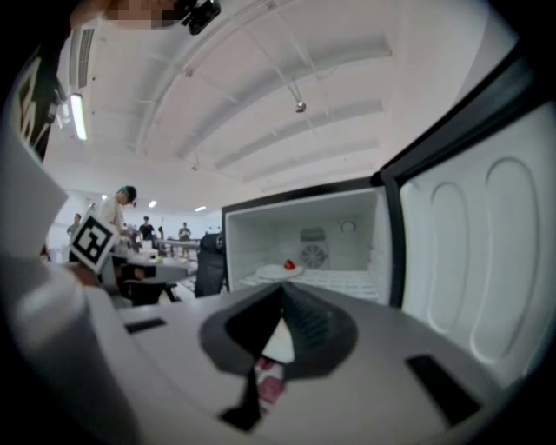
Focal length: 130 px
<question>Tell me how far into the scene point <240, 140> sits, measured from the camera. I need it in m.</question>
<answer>about 3.102 m</answer>
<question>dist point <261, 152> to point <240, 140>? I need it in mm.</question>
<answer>about 686 mm</answer>
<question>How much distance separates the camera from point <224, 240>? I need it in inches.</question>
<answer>about 14.0 in</answer>
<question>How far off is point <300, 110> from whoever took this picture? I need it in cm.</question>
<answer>about 164.4 cm</answer>
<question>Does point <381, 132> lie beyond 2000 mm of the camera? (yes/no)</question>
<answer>yes</answer>
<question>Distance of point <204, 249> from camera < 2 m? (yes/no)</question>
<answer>yes</answer>
